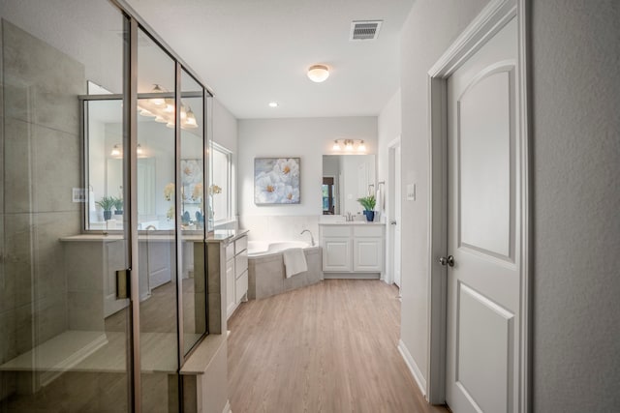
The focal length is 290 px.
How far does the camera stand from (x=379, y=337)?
272 cm

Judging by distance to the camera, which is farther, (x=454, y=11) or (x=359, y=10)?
(x=359, y=10)

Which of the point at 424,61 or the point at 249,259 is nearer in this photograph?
the point at 424,61

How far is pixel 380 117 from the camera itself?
4844mm

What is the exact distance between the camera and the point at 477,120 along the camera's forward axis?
145 centimetres

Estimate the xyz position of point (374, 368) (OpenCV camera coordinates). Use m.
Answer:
(0.49, 1.22, 2.21)

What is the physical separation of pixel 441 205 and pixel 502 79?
2.46 ft

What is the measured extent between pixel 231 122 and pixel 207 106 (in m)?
3.12

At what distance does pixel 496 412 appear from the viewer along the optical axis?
4.17ft

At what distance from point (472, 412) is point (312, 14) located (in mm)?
2704

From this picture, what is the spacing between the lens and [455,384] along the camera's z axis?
5.43 ft

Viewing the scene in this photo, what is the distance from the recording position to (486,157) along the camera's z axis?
136 cm

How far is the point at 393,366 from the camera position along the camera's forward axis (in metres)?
2.23

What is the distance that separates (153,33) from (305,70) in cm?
221

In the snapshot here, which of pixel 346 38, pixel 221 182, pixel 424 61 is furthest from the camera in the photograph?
pixel 221 182

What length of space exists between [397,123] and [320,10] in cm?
209

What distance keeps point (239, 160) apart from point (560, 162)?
4.71 m

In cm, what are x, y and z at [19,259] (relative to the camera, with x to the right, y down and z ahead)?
(-78, 14, 79)

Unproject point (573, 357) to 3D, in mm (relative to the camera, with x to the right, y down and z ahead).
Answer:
(736, 421, 813)

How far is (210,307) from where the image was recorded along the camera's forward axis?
1651 millimetres

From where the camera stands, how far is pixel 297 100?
4148mm

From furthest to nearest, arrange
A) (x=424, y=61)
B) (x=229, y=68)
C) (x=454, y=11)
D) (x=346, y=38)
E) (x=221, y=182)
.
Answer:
(x=221, y=182) > (x=229, y=68) > (x=346, y=38) > (x=424, y=61) > (x=454, y=11)
